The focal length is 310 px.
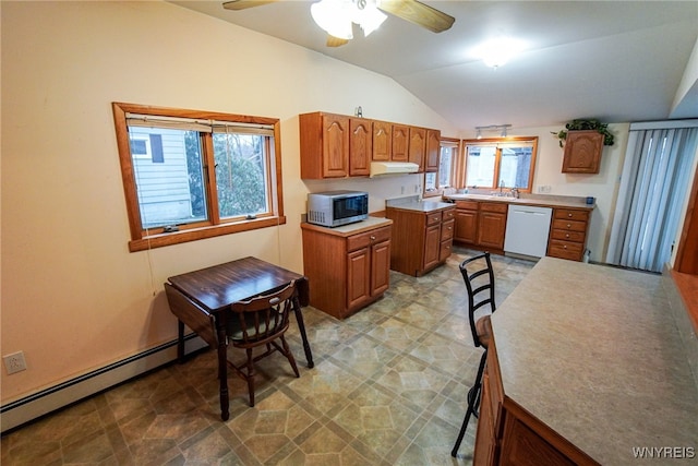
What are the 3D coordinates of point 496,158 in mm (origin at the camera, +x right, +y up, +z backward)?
(2575, 1292, -5426)

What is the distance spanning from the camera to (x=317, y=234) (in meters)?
3.18

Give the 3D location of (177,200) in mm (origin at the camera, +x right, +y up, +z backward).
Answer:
(-1364, 260, -2473)

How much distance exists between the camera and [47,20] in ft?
5.71

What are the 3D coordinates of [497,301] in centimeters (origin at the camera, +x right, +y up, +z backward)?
(168, -78, -352)

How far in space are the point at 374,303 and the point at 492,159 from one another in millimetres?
3698

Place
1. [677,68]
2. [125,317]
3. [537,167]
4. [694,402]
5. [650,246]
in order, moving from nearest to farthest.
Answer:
[694,402], [125,317], [677,68], [650,246], [537,167]

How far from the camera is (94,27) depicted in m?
1.89

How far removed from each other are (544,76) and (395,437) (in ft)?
12.8

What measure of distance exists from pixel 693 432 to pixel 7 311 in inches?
120

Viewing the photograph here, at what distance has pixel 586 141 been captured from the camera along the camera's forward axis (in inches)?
170

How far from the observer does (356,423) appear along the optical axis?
1920mm

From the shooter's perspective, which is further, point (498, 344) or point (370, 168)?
point (370, 168)

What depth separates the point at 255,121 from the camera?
273 cm

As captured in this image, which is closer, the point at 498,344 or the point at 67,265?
the point at 498,344

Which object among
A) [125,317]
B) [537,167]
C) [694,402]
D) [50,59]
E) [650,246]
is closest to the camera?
[694,402]

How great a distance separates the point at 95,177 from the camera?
2004 mm

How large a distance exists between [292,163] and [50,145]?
5.79ft

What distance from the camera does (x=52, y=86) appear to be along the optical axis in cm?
180

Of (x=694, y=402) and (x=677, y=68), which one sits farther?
(x=677, y=68)

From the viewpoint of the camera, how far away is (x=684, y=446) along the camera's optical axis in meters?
0.77

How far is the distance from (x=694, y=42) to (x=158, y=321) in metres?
4.89

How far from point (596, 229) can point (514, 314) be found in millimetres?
4322
